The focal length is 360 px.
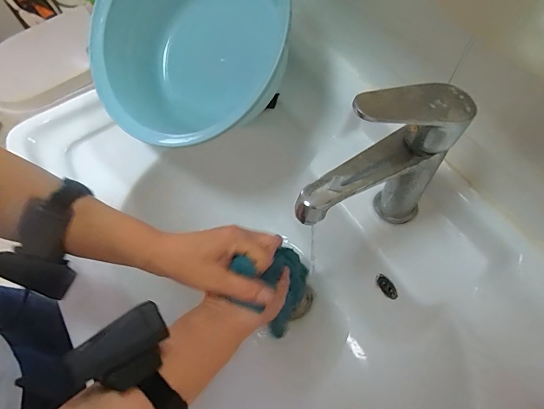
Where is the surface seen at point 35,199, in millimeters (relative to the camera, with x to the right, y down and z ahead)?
(-204, -4, 308)

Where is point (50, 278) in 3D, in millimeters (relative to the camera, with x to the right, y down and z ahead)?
(-200, 66, 323)

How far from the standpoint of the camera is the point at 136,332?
10.61 inches

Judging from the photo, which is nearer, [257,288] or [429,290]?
[257,288]

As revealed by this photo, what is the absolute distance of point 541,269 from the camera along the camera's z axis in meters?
0.376

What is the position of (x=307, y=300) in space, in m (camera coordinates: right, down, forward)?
(0.055, 0.145, 0.542)

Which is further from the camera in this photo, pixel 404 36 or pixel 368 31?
pixel 368 31

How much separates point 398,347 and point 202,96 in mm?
451

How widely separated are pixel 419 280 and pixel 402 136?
188 millimetres

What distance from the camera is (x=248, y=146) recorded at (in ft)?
1.686

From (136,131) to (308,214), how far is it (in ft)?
0.877

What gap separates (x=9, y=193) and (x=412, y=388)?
484mm

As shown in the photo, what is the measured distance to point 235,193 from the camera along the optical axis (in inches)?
21.19

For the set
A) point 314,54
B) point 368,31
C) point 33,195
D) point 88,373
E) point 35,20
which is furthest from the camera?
point 35,20

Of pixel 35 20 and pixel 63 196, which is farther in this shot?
pixel 35 20

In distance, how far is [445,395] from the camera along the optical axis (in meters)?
0.421

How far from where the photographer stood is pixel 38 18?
1.639 metres

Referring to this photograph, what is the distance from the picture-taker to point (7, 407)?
0.325 metres

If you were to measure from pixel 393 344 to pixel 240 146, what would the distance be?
1.122 feet

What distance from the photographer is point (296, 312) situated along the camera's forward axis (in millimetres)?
529

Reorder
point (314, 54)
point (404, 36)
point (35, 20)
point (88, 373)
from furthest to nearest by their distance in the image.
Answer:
point (35, 20), point (314, 54), point (404, 36), point (88, 373)

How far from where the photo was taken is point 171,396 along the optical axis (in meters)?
0.272

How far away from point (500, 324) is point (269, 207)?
313 millimetres
